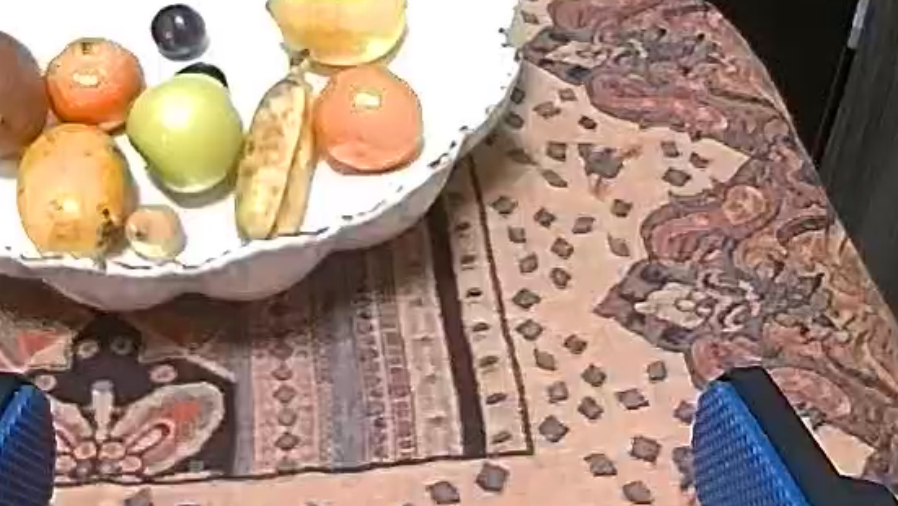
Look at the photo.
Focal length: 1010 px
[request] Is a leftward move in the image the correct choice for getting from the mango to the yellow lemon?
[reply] no
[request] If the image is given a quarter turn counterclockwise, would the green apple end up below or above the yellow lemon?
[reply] below
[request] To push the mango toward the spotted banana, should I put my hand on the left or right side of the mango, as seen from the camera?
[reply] left
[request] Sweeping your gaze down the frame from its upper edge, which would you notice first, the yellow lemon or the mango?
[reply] the yellow lemon
